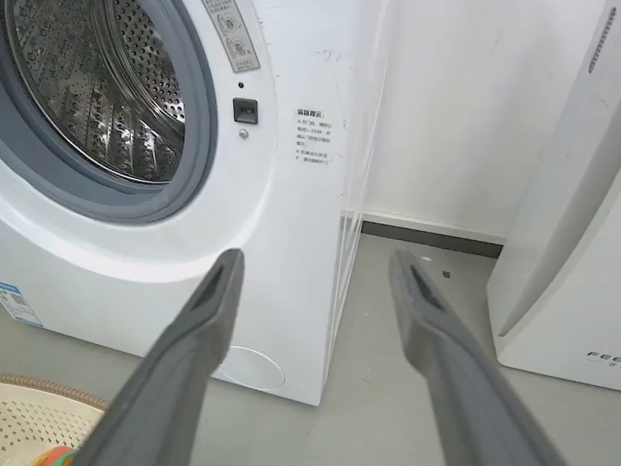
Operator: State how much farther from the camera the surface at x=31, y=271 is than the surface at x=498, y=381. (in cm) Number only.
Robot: 49.5
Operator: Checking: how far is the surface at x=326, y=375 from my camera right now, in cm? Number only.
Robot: 60.2
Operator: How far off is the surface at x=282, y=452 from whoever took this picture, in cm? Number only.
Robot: 55.4
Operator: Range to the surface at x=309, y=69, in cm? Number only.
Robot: 28.4
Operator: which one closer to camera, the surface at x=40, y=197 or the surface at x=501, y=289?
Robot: surface at x=40, y=197
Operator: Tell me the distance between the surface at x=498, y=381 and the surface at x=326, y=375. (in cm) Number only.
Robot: 57.1
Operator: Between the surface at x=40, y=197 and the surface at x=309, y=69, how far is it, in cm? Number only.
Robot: 42.2
